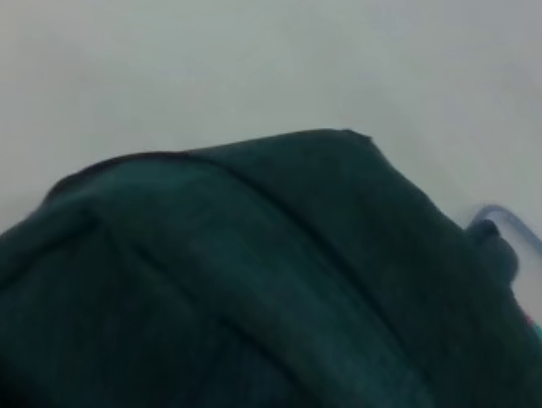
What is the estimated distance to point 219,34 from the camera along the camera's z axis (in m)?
0.51

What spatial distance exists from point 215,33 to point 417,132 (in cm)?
13.6

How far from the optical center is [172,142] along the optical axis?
0.45 m

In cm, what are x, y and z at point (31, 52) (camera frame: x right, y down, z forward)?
(-10.4, -6.5, 42.2)

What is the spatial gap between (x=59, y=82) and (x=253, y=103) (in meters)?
0.11

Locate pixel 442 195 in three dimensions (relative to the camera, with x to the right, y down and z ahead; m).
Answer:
(0.093, -0.005, 0.546)

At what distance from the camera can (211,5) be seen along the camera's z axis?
51.4 centimetres

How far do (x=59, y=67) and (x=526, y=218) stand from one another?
0.961 feet

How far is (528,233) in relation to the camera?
0.57 m

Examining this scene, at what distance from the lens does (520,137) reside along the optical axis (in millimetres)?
627

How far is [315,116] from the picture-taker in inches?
20.35

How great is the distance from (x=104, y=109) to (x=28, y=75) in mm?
36

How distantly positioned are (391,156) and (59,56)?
0.643 ft

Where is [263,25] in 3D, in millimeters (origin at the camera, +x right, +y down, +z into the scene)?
(-4, -97, 531)

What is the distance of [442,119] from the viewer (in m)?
0.59

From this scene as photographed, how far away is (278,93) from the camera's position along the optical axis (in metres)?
0.51

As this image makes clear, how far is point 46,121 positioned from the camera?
1.337 feet
